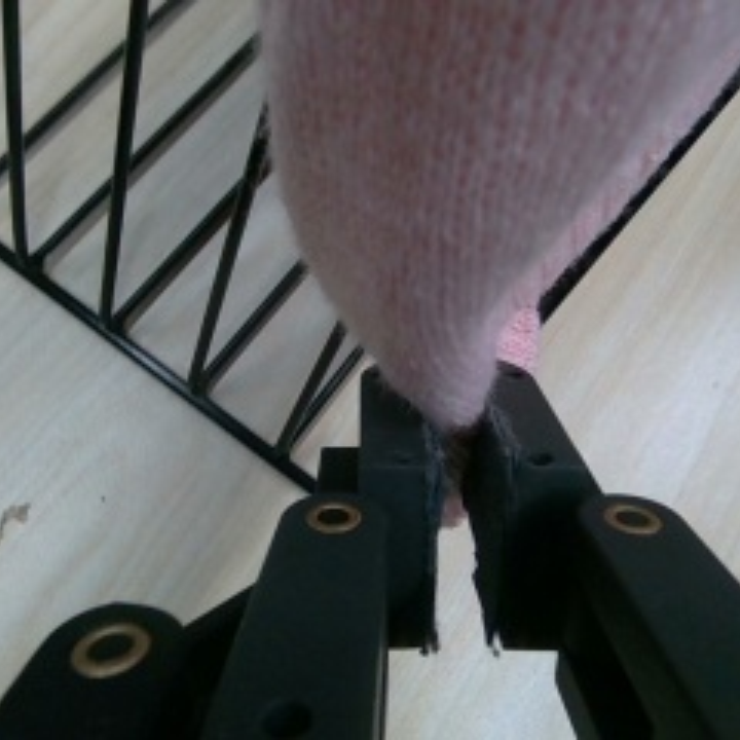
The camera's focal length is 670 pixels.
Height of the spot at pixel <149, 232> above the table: 0.000 m.
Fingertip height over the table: 0.089 m.
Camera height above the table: 0.199 m.
